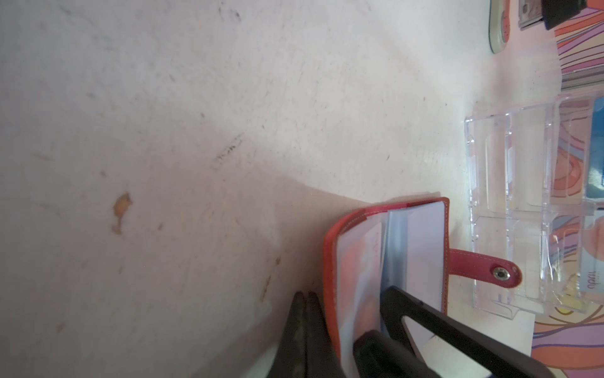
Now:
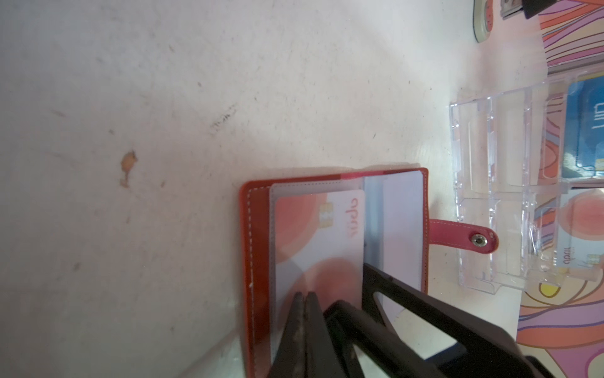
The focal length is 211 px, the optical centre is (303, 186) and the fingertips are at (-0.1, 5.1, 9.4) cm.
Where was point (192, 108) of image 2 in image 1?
[193, 141]
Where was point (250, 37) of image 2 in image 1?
[258, 61]
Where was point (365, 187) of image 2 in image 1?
[388, 220]
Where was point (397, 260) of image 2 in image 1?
[419, 287]
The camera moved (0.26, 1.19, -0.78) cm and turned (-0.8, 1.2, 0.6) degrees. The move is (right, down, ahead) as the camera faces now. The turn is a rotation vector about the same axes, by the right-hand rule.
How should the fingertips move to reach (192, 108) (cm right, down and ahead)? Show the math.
In image 1: (193, 141)
Lens distortion: small, but non-square pixels can throw off triangulation
Depth by eye ~ 7.5 cm
Right of the camera ~ -4.0 cm
Down from the camera ~ -2.6 cm
From the fingertips = (right, down, depth) - fingertips = (-4.0, -2.6, 7.5) - (-0.1, 5.1, 9.4) = (-3.9, -7.7, -1.9) cm
Between the fingers? no
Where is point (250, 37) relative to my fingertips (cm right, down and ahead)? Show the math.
In image 1: (258, 61)
Lens distortion: small, but non-square pixels can throw off triangulation
Depth by eye ~ 8.6 cm
Right of the camera ~ -2.2 cm
Down from the camera ~ -5.6 cm
From the fingertips = (right, down, depth) - fingertips = (-2.2, -5.6, 8.6) - (-0.1, 5.1, 9.4) = (-2.1, -10.7, -0.8) cm
Between the fingers? no
